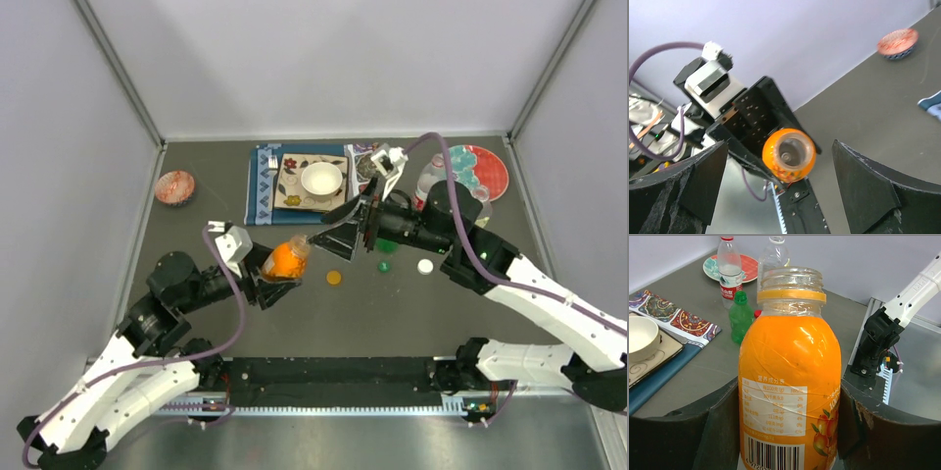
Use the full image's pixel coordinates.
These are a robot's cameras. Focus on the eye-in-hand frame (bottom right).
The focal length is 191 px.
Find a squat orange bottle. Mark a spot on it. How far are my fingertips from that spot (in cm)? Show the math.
Where the fingertips would meet: pixel (788, 378), depth ≈ 14.9 cm
Squat orange bottle: pixel (790, 368), depth ≈ 8.7 cm
Ahead = object depth − fingertip depth = 8.7 − 14.9 = -6.2 cm
Right of the fingertips ≈ 0.0 cm
Down from the fingertips ≈ -1.2 cm
Distance = √(ahead² + right² + down²) = √((-6.2)² + 0.0² + (-1.2)²) = 6.3 cm
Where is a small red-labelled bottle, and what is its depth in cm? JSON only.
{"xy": [730, 270], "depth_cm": 51.2}
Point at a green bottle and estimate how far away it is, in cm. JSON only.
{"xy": [741, 316], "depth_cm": 45.5}
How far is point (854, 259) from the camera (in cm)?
70.8
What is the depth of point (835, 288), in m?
0.818
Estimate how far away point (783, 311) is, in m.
0.096
